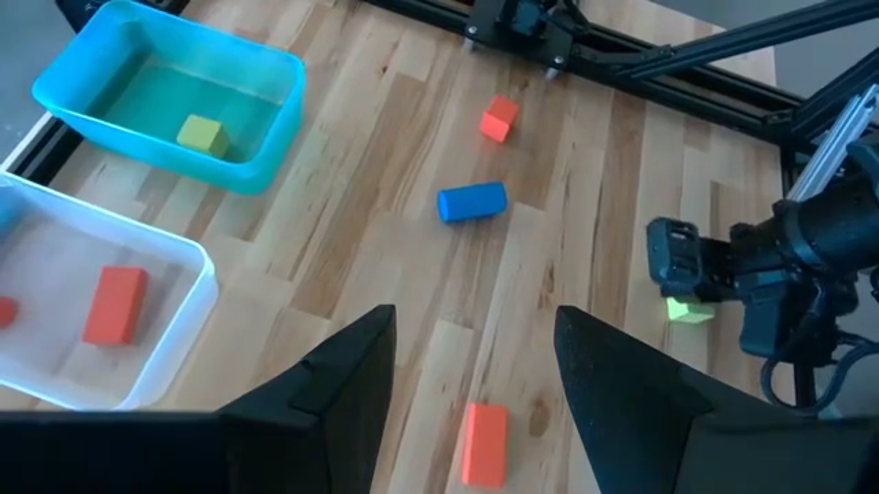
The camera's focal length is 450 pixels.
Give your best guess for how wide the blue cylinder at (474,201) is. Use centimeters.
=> 3.1 centimeters.
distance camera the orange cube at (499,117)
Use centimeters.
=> 46.0 centimeters.
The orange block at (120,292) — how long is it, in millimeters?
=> 62 millimeters.
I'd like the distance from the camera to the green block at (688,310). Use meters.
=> 0.416 meters.
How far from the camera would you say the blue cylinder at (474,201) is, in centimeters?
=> 42.1 centimeters.
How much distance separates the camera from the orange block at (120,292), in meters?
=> 0.345 meters.
